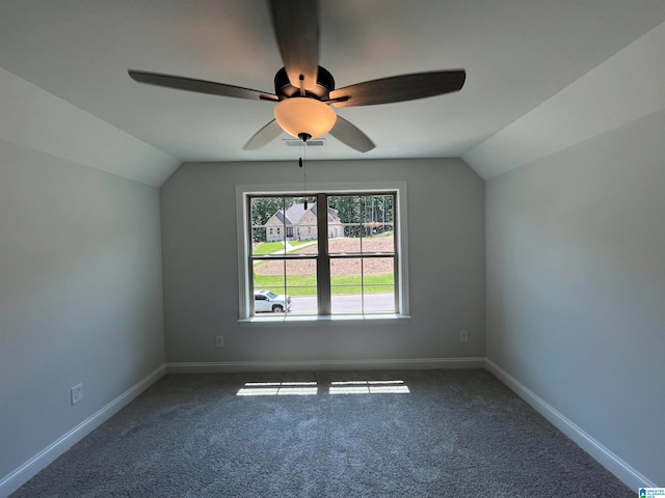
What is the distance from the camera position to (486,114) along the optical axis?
2.12 meters

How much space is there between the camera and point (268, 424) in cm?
236

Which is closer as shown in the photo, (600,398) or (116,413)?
(600,398)

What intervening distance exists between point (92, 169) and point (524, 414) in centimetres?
405

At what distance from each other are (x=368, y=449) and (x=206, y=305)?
2231 millimetres

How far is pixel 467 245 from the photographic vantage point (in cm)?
329

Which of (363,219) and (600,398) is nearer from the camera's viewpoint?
(600,398)

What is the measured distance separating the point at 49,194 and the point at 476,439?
11.4 feet

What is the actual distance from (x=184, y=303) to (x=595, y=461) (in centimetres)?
372

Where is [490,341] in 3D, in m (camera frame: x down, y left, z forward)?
(1.01, -1.73, 3.21)

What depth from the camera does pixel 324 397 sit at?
274 centimetres

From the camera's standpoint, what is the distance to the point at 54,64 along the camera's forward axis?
144 centimetres

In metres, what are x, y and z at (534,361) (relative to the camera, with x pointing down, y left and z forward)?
(0.96, -1.73, 2.52)

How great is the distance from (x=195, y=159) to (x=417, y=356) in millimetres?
3239

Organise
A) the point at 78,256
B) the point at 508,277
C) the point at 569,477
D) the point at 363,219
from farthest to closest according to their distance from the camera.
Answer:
the point at 363,219
the point at 508,277
the point at 78,256
the point at 569,477

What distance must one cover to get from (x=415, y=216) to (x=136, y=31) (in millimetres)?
2757

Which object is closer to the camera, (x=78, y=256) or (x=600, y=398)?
(x=600, y=398)

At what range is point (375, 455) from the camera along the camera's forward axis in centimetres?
199

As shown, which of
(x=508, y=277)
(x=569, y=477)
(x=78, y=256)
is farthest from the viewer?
(x=508, y=277)

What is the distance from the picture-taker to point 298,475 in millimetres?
1835

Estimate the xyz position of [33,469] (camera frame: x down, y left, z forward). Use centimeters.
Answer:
(139, 189, 186)

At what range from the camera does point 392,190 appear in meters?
3.36

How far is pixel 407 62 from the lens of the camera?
149 centimetres
